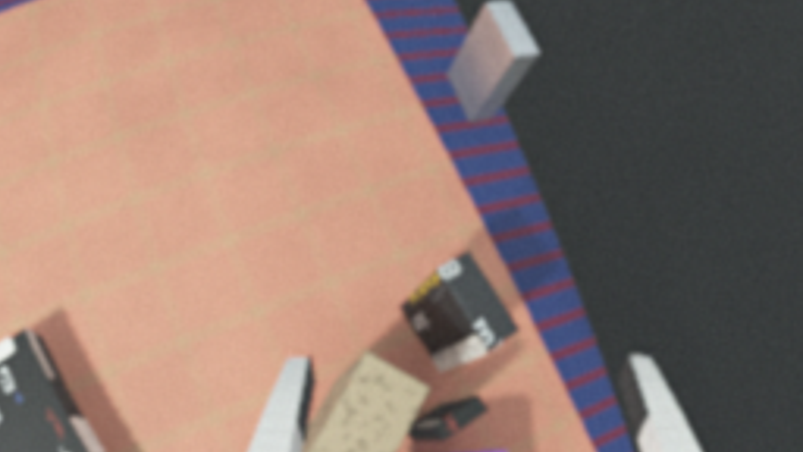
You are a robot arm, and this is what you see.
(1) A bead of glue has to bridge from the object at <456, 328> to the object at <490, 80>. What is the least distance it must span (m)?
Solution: Around 0.121 meters.
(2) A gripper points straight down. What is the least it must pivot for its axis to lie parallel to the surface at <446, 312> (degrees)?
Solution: Around 1 deg.
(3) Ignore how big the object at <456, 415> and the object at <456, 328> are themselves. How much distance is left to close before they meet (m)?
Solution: Around 0.017 meters.
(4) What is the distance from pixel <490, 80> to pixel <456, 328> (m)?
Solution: Around 0.157 meters.
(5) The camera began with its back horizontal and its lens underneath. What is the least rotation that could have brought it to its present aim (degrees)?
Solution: Around 25 deg.
